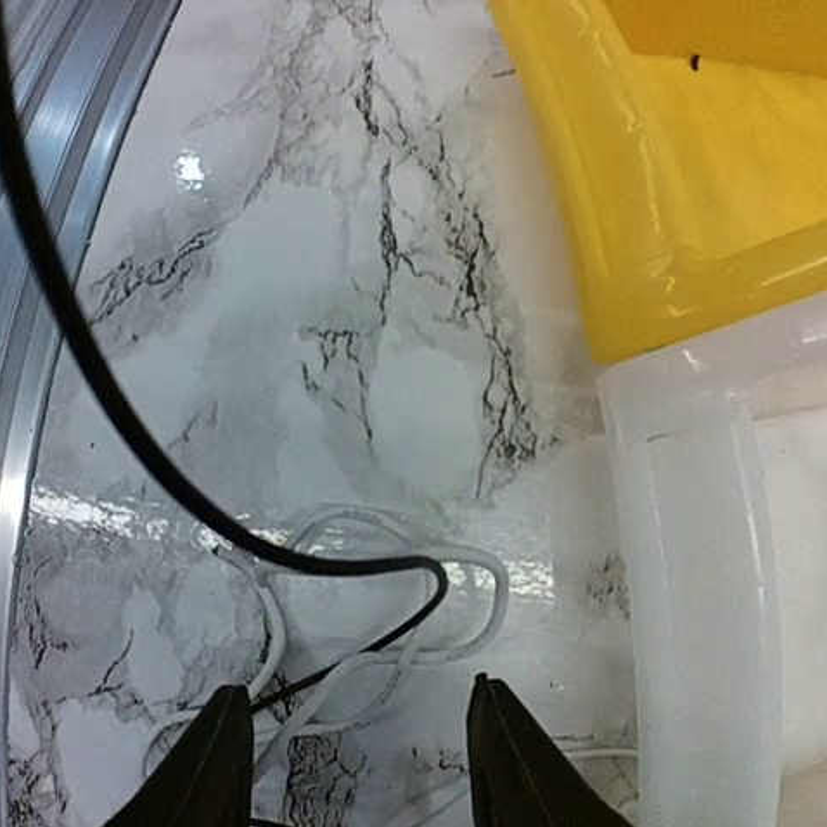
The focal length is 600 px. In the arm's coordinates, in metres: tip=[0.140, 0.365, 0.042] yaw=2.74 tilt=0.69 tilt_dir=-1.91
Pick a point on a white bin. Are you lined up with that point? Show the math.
White bin: at (691, 405)
Spot straight below the gripper: (368, 676)
Gap right in the image: about 0.058 m
Gap up in the image: about 0.051 m
Image right, in the arm's axes = (cos(yaw), sin(yaw)) = (cos(2.74), sin(2.74)) = (-0.920, 0.391)
Image up, in the arm's axes = (-sin(yaw), cos(yaw)) = (-0.391, -0.920)
Move = gap right * image right + gap up * image up = 0.058 * (-0.920, 0.391) + 0.051 * (-0.391, -0.920) = (-0.073, -0.024) m
Goal = tip + move = (0.140, 0.365) + (-0.073, -0.024) = (0.067, 0.341) m
Distance to move = sqrt((-0.073)^2 + (-0.024)^2) = 0.077 m
Lined up (within 0.02 m)? 0.077 >= 0.02, so no
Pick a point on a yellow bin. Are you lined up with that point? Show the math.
Yellow bin: at (734, 142)
Spot straight below the gripper: (368, 676)
Gap right in the image: about 0.116 m
Gap up in the image: about 0.143 m
Image right, in the arm's axes = (cos(yaw), sin(yaw)) = (cos(2.74), sin(2.74)) = (-0.920, 0.391)
Image up, in the arm's axes = (-sin(yaw), cos(yaw)) = (-0.391, -0.920)
Move = gap right * image right + gap up * image up = 0.116 * (-0.920, 0.391) + 0.143 * (-0.391, -0.920) = (-0.163, -0.086) m
Goal = tip + move = (0.140, 0.365) + (-0.163, -0.086) = (-0.023, 0.279) m
Distance to move = sqrt((-0.163)^2 + (-0.086)^2) = 0.184 m
Lined up (within 0.02 m)? 0.184 >= 0.02, so no
